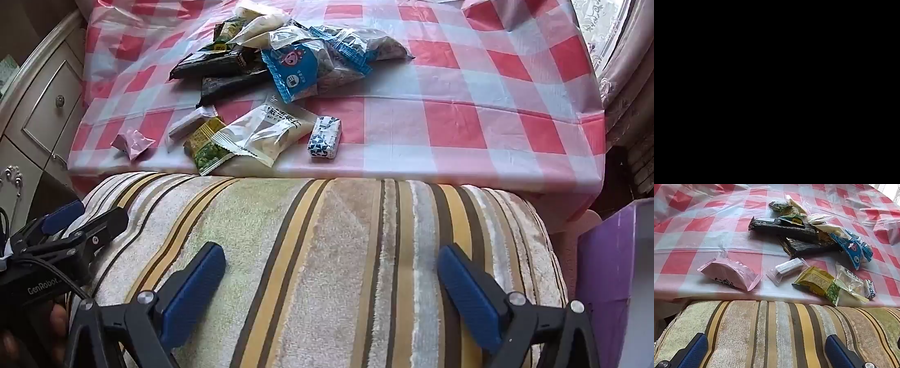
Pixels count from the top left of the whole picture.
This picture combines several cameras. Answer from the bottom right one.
Edge to edge, the pink packet located at column 730, row 274 spans 3.2 cm.
